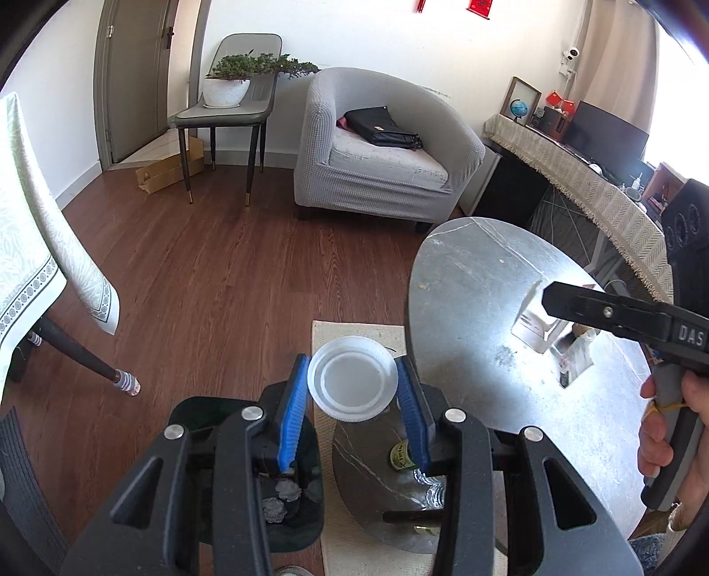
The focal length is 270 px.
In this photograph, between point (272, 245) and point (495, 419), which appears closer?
point (495, 419)

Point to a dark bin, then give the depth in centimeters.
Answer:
(288, 496), 44.0 centimeters

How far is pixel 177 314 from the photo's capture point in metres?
0.703

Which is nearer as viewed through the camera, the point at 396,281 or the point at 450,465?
the point at 450,465

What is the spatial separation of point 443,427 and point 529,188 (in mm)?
1781

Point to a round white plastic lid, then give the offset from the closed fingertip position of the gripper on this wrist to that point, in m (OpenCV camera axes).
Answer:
(353, 378), offset (0.001, 0.004, -0.011)

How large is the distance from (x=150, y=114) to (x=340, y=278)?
2239 mm

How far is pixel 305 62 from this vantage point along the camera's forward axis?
0.916 meters

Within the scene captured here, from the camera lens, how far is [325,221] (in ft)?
3.840

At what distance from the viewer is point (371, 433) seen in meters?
0.493

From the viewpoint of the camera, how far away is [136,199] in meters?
1.031

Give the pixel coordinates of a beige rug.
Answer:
(355, 330)

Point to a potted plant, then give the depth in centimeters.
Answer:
(226, 89), 80.7 centimeters

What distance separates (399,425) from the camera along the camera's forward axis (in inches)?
20.21

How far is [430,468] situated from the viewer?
64mm

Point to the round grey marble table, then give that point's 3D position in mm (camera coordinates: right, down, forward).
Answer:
(483, 284), at (131, -9, 249)

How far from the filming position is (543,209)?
1405 mm

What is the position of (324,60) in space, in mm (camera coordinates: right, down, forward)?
(-144, -1196, 1011)

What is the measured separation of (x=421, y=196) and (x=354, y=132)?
0.432m

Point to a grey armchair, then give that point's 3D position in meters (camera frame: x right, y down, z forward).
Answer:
(377, 146), at (0.101, -0.587, 0.977)

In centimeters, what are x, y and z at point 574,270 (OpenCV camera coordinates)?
(38.2, -3.9, 35.1)

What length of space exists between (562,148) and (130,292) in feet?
6.036

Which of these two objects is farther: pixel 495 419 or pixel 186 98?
pixel 186 98
